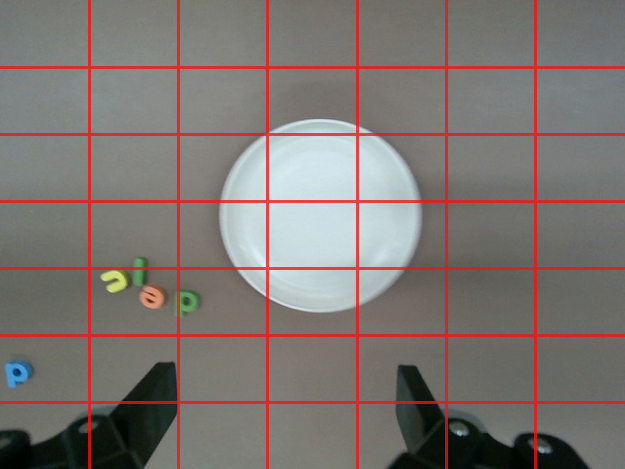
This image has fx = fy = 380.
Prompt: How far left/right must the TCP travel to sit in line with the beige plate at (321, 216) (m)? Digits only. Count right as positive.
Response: 0.020

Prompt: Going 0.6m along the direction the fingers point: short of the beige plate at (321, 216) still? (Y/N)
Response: N

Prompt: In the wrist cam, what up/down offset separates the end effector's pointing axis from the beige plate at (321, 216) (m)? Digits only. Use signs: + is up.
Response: 0.053

